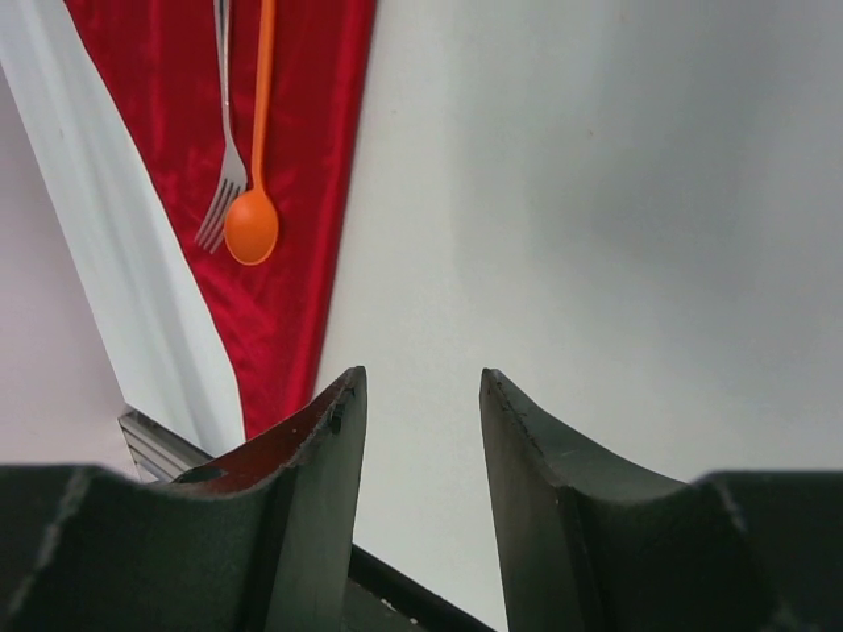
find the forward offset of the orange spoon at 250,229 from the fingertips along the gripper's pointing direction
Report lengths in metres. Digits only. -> 0.155
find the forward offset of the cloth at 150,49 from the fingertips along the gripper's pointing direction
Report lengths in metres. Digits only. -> 0.265
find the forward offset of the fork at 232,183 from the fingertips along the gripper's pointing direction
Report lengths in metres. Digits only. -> 0.190
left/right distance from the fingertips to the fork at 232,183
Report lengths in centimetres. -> 12.2 to the left
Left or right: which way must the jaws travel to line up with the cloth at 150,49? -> left
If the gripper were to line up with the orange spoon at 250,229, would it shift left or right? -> left
